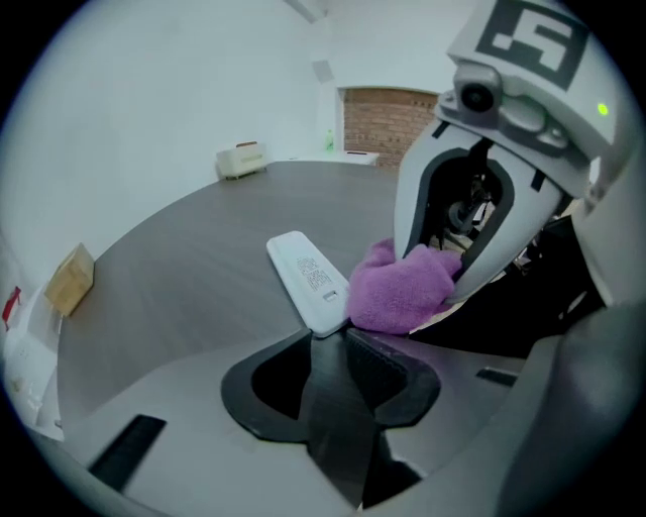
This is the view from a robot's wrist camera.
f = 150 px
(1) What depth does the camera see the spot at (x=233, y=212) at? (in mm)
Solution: 290 mm
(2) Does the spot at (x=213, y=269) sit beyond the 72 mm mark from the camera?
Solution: Yes
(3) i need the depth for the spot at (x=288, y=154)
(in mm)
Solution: 947 mm
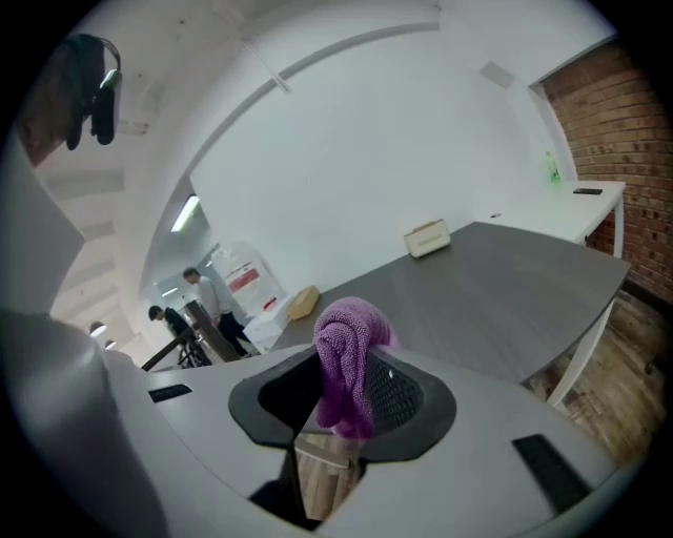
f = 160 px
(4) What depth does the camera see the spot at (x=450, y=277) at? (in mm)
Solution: 461 mm
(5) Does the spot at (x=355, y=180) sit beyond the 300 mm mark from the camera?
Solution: Yes
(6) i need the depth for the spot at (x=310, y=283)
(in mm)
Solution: 1014 mm
